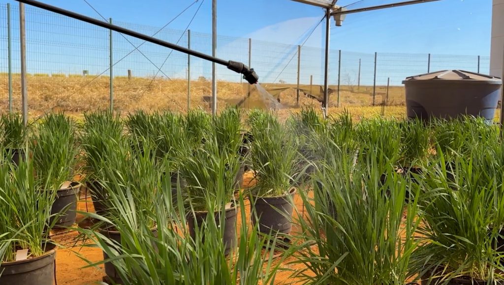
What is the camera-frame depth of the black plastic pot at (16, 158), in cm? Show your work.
Edges: (5, 156), (25, 156)
Physical size parallel to the image plane ≈ 16.7 cm
Size in the image = 25 - 5 = 20 px
Focal length ≈ 400 px
Distance from the camera = focal length · physical size / size in the image = 400 · 16.7 / 20 = 334.0 cm
